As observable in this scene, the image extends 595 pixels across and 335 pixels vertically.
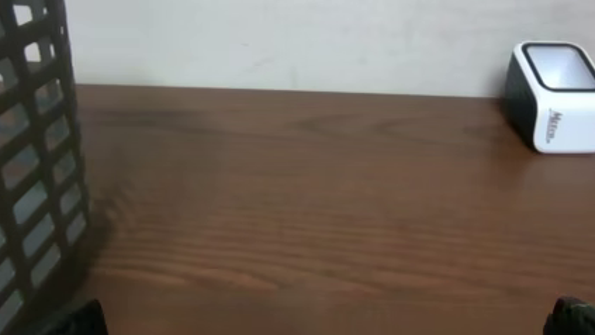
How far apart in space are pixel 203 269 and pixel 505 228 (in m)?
0.247

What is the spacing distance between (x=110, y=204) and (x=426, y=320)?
281 mm

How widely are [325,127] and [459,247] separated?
0.227m

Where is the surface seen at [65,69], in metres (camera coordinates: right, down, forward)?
(-0.130, -0.055, 0.263)

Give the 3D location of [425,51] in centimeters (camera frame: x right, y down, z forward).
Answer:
(16.5, -14.9, 57.8)

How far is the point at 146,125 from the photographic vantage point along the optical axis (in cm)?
53.6

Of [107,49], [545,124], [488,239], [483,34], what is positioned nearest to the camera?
[488,239]

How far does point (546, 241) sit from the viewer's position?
1.187ft

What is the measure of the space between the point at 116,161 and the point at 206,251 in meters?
0.173

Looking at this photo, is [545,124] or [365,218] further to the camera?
[545,124]

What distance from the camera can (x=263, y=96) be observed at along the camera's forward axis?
0.606 meters

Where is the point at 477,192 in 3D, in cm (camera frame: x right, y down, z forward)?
(16.9, 2.3, 42.0)

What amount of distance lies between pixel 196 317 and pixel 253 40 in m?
0.387

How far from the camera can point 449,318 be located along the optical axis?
0.983 ft

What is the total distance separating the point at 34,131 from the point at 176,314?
14.5cm

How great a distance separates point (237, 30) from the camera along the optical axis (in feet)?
1.919

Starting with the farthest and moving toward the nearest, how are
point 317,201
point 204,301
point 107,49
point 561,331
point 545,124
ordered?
point 107,49
point 545,124
point 317,201
point 204,301
point 561,331

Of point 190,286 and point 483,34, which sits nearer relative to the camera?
point 190,286

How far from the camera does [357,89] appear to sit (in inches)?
24.08

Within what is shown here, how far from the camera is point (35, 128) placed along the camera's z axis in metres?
0.243

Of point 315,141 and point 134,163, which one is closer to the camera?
point 134,163

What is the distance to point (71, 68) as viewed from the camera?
27.2 centimetres

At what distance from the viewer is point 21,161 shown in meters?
0.237
